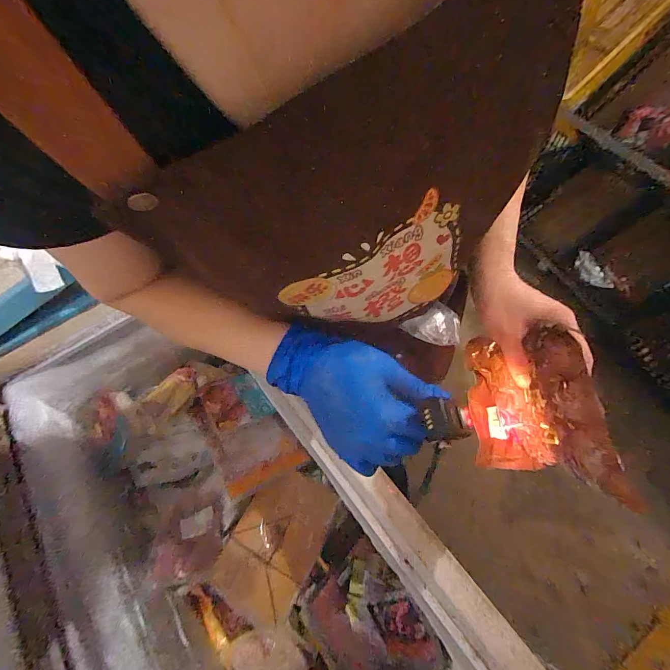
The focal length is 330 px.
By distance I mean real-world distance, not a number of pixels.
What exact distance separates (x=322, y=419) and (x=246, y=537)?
1.732ft

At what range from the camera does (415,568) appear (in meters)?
0.422

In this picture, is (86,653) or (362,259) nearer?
(362,259)

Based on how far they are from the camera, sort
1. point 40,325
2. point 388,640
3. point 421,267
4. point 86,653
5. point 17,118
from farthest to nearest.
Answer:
point 388,640 > point 40,325 > point 86,653 > point 421,267 > point 17,118

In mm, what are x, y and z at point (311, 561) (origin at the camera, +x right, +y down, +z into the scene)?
(-51, 473, 670)

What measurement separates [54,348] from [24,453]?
0.567 feet

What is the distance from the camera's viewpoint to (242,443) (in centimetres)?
71.5

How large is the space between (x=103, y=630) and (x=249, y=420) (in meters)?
0.398

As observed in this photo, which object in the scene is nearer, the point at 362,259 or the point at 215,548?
the point at 362,259

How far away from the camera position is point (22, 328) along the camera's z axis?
0.525 meters

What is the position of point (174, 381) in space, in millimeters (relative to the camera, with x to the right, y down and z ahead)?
(-362, 105, 719)

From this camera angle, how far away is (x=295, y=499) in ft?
2.351

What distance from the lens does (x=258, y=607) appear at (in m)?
0.619

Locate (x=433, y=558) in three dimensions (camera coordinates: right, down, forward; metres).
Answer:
(0.126, 0.289, 0.421)

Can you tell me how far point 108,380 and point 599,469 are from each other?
2.607 feet

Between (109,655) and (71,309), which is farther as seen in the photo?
(71,309)

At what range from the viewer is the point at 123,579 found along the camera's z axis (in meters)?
0.519

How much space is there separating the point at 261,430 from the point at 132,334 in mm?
343

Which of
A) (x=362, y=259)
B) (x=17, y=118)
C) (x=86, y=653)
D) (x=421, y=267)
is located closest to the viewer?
(x=17, y=118)

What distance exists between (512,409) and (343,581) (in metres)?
0.557

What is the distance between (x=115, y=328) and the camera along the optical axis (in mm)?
598

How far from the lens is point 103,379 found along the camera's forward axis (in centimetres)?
65.6

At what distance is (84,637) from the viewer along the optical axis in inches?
16.03
